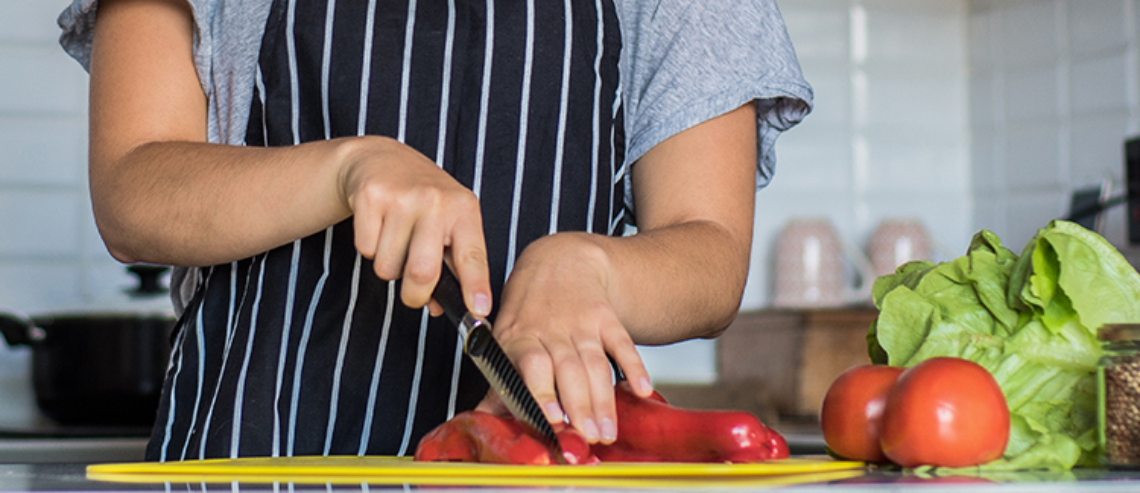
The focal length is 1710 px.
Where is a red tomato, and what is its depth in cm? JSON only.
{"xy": [944, 416], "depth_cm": 93.7}
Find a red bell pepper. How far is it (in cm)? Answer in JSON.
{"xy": [631, 443], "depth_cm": 98.9}
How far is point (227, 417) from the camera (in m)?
1.175
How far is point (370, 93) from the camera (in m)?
1.235
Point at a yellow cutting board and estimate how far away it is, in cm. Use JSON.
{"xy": [464, 469], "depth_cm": 88.0}
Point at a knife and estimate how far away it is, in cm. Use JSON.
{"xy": [494, 361], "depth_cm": 97.2}
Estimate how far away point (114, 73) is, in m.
1.178
